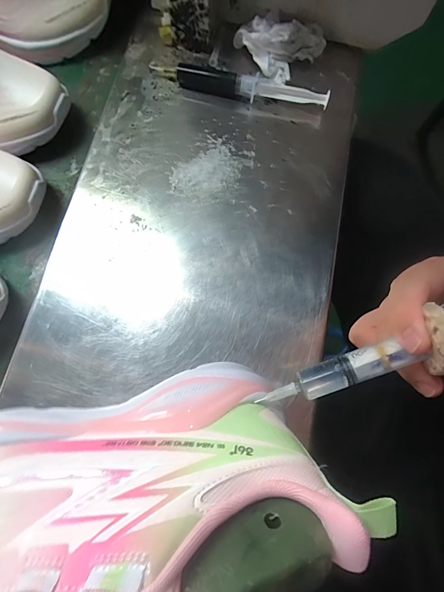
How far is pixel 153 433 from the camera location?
0.528 feet

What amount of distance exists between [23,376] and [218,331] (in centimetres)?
15.1

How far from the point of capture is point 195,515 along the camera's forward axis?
0.131m

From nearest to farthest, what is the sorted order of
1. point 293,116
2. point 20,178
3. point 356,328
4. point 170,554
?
point 170,554 → point 356,328 → point 20,178 → point 293,116

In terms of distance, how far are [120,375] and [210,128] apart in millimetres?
234

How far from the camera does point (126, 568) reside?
0.374 feet

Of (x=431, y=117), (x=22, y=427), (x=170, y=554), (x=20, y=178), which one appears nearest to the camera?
(x=170, y=554)

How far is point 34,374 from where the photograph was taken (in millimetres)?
249

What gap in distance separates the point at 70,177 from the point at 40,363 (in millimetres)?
184

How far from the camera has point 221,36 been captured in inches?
12.86

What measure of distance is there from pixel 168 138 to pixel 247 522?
29.9 cm

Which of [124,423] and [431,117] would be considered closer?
[124,423]

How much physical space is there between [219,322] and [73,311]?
0.385 ft

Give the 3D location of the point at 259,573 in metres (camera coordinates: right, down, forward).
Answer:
(0.014, 0.102, 0.121)

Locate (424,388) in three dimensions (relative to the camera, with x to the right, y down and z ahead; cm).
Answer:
(11.3, 5.1, 18.2)

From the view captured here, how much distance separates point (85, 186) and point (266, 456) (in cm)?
25.8

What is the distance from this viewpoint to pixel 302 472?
15.4 centimetres

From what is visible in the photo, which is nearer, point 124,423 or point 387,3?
point 124,423

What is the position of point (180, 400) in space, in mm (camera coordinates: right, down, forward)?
(-22, 57, 178)

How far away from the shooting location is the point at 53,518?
0.436 ft

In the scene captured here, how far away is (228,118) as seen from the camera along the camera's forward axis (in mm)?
310

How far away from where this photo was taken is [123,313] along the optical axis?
0.262m

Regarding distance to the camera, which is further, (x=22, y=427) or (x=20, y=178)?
(x=20, y=178)
